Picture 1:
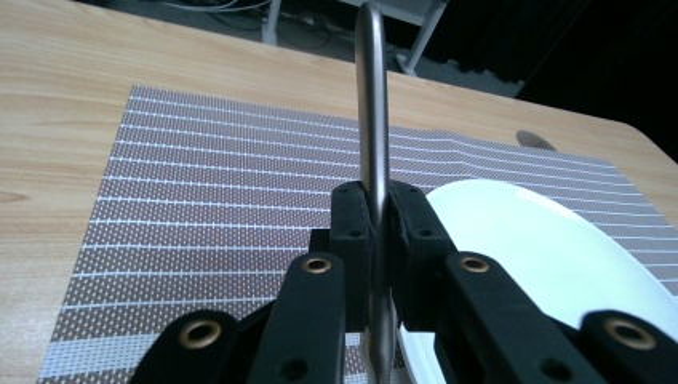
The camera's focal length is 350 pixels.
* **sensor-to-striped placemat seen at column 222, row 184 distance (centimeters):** 18.4
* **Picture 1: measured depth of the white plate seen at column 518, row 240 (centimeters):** 22.6
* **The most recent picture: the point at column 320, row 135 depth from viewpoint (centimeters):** 23.9
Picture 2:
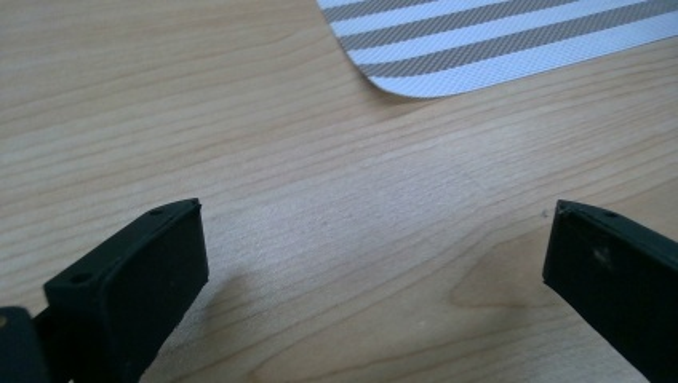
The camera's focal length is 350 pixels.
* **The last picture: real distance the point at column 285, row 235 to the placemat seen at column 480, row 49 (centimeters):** 12.0
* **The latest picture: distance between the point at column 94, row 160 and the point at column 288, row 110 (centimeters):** 7.2
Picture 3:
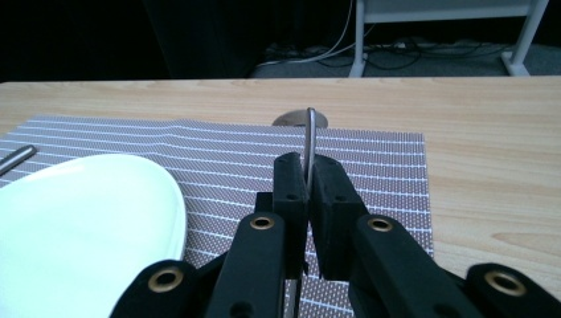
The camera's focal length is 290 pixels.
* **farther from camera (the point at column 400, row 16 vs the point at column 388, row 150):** point at column 400, row 16
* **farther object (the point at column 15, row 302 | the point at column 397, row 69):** point at column 397, row 69
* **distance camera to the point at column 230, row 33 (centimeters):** 144.1
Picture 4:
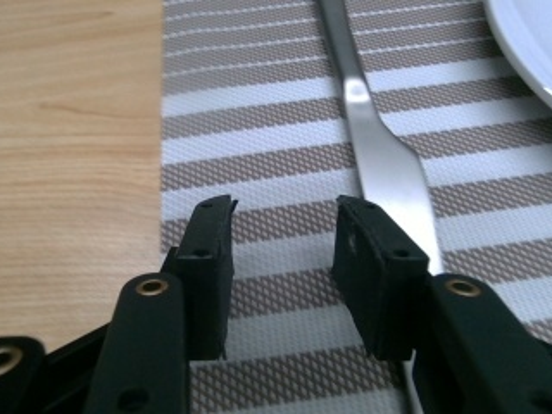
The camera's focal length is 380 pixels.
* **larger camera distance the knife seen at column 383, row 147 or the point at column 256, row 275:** knife seen at column 383, row 147
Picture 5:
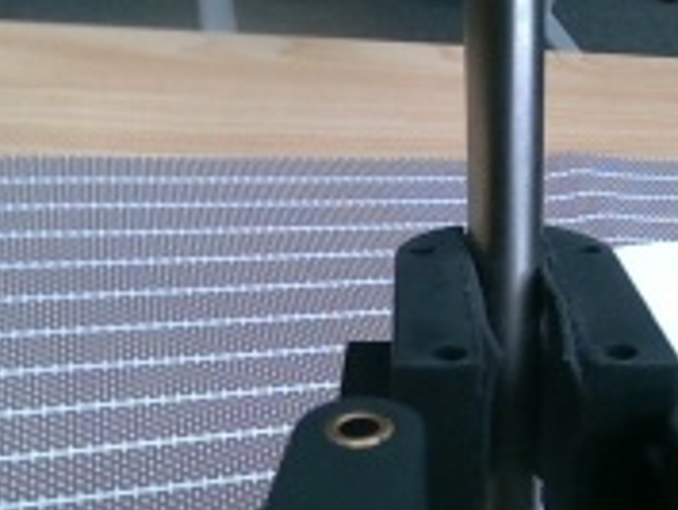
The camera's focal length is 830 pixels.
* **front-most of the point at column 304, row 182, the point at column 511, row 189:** point at column 511, row 189
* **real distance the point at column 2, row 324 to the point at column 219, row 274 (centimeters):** 6.0
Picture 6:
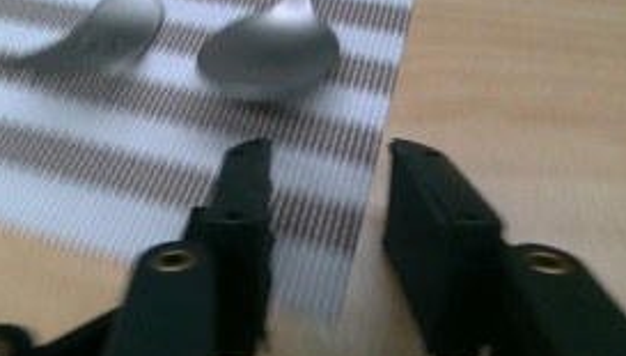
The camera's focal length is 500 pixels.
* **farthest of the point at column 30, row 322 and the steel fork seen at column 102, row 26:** steel fork seen at column 102, row 26
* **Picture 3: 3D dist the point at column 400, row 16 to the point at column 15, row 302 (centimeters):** 160.8
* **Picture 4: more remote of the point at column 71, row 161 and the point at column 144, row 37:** point at column 144, row 37
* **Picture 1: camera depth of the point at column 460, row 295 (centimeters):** 6.3
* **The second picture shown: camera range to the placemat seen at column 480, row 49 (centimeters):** 15.4
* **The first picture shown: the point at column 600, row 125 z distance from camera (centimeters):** 43.8
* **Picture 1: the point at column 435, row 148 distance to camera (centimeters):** 27.4
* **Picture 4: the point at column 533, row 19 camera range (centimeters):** 15.1
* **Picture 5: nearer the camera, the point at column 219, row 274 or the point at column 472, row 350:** point at column 472, row 350
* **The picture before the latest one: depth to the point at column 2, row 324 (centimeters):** 22.7
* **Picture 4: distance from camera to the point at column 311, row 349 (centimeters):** 10.1
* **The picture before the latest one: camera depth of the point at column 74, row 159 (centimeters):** 28.0
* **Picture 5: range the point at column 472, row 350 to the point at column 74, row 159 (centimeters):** 22.8
